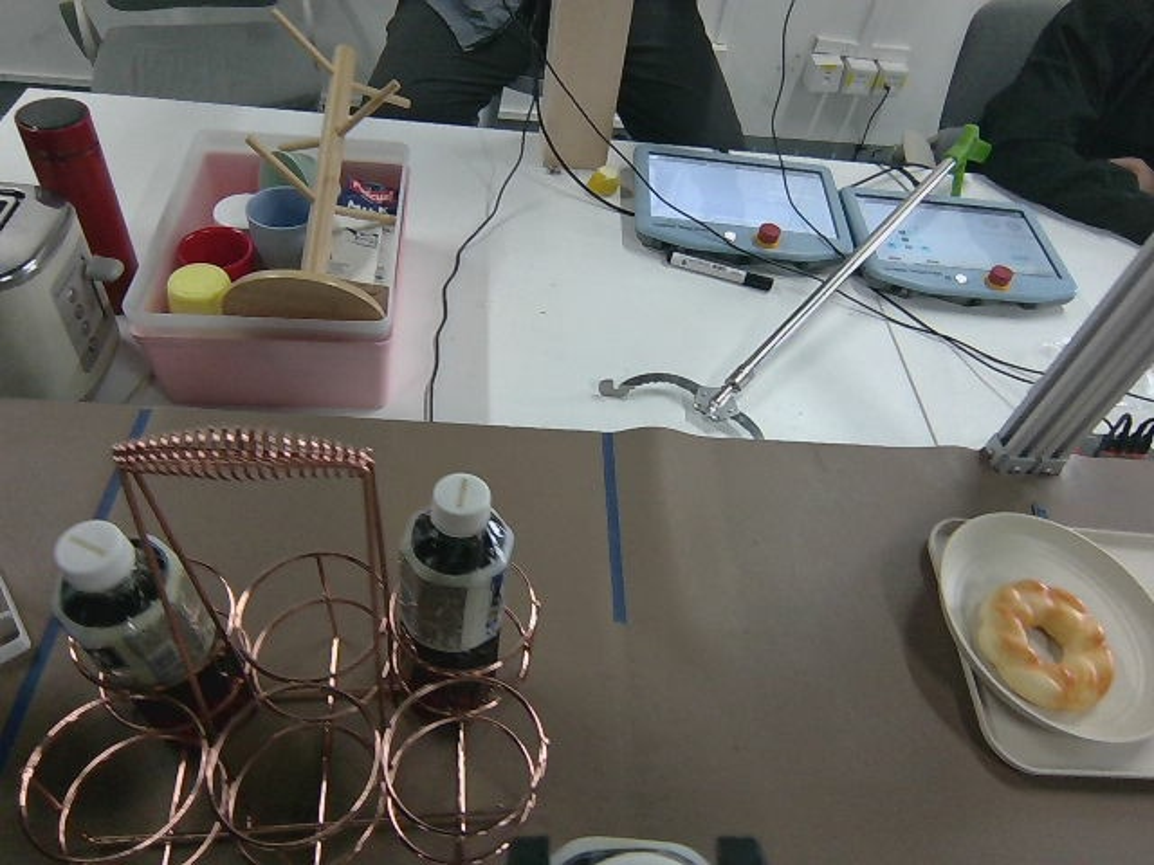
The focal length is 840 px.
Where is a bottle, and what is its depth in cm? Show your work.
Position in the image: (58, 130)
Endpoints: (46, 99), (117, 312)
Span in pixels = √((117 − 46)² + (312 − 99)²) = 225 px
Physical span ≈ 21.9 cm
Depth = focal length × physical span / span in pixels = 840 × 21.9 / 225 = 81.8 cm
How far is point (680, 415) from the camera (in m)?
0.934
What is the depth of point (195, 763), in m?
0.535
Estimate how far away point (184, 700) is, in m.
0.497
